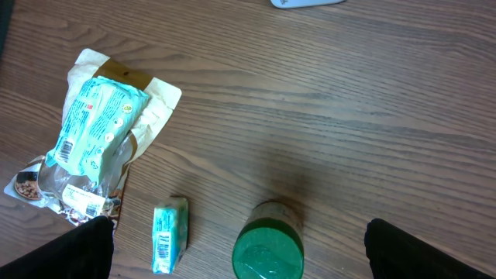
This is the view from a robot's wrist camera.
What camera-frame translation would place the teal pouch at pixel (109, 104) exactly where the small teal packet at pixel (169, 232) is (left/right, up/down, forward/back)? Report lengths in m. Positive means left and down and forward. (-0.075, +0.145, -0.016)
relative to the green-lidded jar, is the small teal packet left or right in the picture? left
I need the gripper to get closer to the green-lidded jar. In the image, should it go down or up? down
